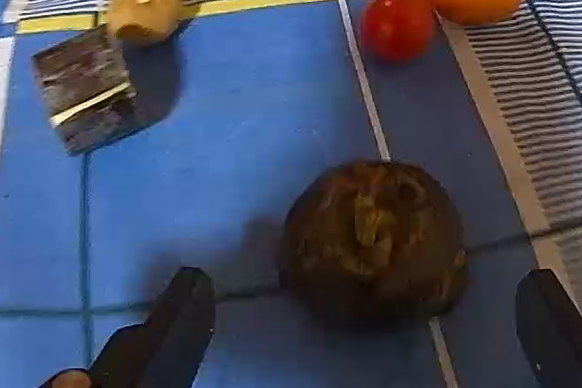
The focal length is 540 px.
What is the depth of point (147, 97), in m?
0.171
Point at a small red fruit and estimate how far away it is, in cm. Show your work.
Location: (397, 25)
Edge pixels: (358, 27), (436, 27)
Apparent span = 436 - 358 = 78 px
Actual span ≈ 2.6 cm
Distance from the camera = focal length * actual span / apparent span = 540 * 2.6 / 78 = 18.0 cm
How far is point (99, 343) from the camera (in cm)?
12.5
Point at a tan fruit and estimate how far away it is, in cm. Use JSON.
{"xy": [143, 8], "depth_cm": 16.8}
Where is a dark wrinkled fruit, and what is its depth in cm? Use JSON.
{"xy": [373, 253], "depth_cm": 12.5}
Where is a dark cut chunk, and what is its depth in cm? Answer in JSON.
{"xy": [86, 90], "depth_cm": 13.5}
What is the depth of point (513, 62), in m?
0.194
